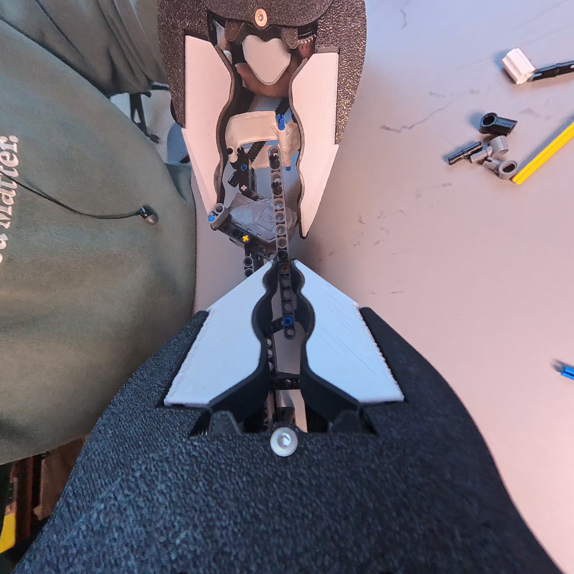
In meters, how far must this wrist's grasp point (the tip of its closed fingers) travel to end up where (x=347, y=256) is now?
0.059

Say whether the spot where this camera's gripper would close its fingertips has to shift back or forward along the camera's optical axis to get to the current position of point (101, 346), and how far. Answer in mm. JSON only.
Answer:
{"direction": "forward", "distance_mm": 95}

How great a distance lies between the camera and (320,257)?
0.203 meters

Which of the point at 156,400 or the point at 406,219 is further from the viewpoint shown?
the point at 406,219

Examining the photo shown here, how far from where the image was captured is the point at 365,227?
0.589 ft

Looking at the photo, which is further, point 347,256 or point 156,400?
point 347,256

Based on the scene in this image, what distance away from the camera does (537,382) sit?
0.396ft

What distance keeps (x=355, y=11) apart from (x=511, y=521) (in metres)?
0.187

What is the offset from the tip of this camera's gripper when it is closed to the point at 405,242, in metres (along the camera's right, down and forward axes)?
(0.080, -0.015, 0.009)

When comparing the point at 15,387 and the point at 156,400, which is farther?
the point at 15,387

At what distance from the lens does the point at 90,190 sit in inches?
9.79

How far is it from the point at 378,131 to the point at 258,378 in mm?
191

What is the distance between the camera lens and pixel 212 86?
0.431 feet

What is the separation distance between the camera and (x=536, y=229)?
0.123m

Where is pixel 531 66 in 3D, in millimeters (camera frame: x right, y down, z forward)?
(124, -112, 122)

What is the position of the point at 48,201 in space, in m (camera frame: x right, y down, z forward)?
(-0.222, -0.080, 0.224)

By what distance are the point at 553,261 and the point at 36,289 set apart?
36.6 cm

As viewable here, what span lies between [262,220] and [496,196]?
0.138m

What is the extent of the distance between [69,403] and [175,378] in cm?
26.4

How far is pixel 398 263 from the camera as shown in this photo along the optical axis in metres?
0.164

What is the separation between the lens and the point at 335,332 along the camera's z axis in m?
0.085

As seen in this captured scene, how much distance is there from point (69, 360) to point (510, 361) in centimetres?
34.4

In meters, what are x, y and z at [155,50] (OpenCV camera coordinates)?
(-0.154, -0.277, 0.282)

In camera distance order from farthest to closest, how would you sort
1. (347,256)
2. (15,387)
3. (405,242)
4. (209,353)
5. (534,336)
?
(15,387)
(347,256)
(405,242)
(534,336)
(209,353)

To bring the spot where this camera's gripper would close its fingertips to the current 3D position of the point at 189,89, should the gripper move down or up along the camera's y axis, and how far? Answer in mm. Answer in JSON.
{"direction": "up", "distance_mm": 94}

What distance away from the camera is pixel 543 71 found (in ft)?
0.392

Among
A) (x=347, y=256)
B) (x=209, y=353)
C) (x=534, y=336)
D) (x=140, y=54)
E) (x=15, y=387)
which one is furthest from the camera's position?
(x=140, y=54)
